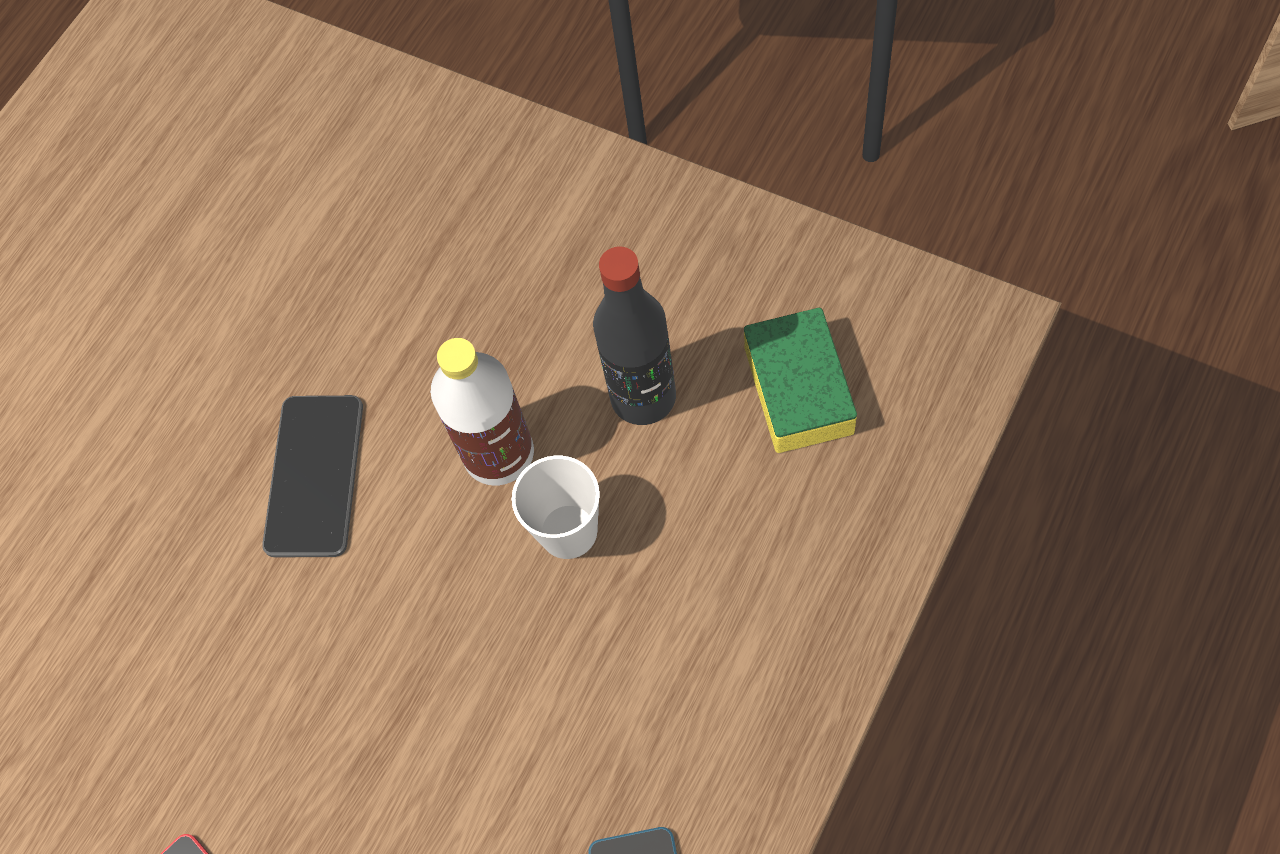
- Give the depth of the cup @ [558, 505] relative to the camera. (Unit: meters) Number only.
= 1.26
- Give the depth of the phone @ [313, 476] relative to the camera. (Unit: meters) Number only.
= 1.29
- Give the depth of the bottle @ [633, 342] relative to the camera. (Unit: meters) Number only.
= 1.16
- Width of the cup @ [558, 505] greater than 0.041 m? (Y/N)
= Y
